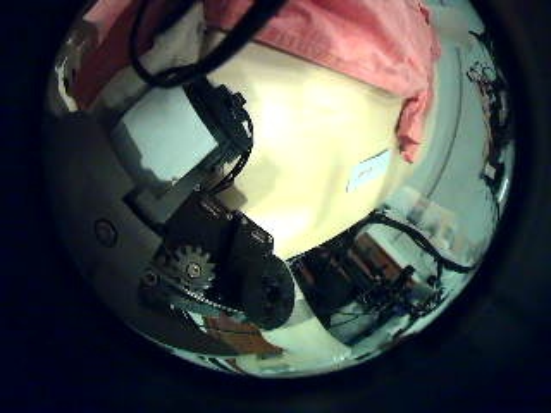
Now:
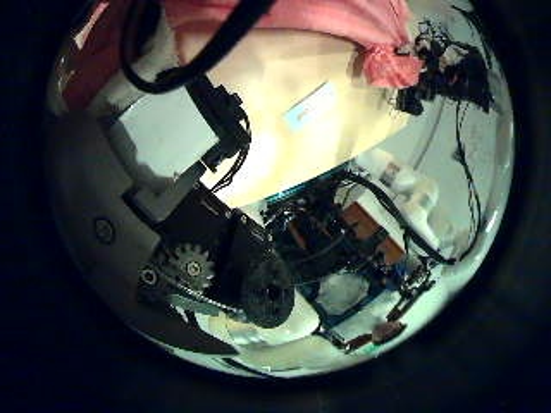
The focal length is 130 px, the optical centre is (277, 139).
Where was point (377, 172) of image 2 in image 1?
[404, 212]
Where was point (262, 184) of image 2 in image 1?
[301, 243]
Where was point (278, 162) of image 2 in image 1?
[326, 220]
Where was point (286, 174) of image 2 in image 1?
[329, 229]
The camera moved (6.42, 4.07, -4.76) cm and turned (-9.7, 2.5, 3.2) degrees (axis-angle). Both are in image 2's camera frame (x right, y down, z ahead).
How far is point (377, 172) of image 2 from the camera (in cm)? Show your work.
Same point in image 1: (404, 212)
Lens distortion: too large to triangulate
Estimated depth ≈ 34.3 cm
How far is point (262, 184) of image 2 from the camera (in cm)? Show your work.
Same point in image 1: (301, 243)
Lens distortion: too large to triangulate
Estimated depth ≈ 23.3 cm
